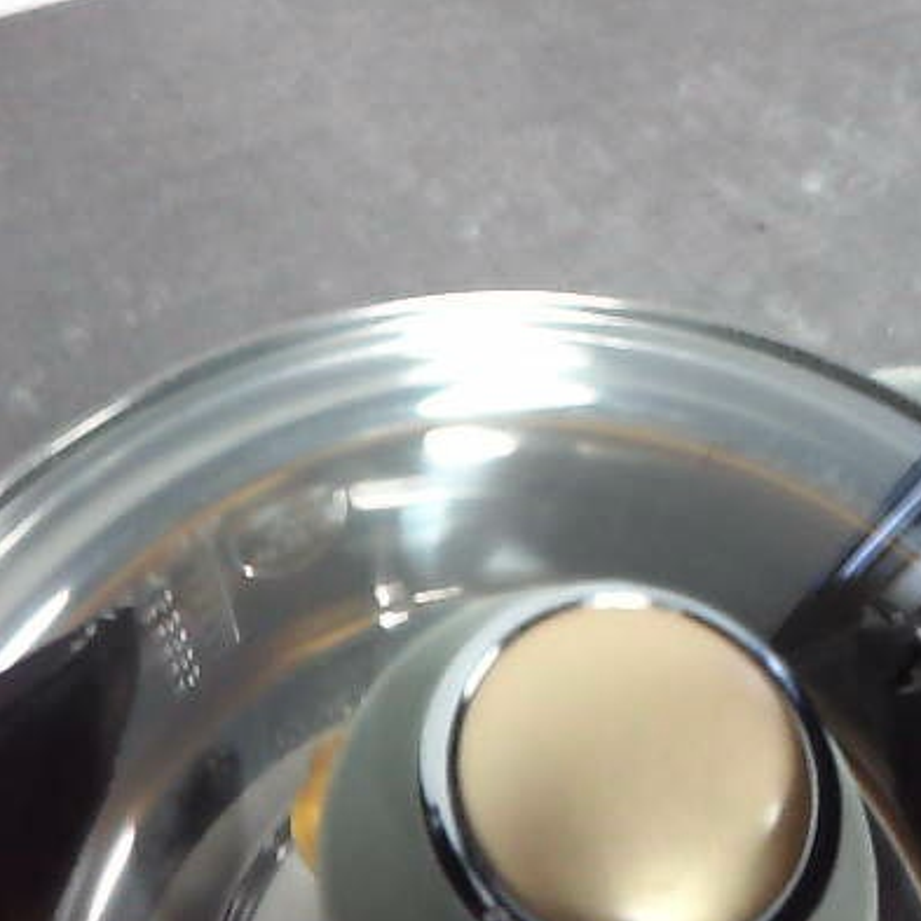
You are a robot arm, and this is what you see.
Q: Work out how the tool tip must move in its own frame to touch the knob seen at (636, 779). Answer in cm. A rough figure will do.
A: 2 cm right, 1 cm down and 2 cm back
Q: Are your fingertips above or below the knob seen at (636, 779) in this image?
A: above
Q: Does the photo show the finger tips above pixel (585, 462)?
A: no
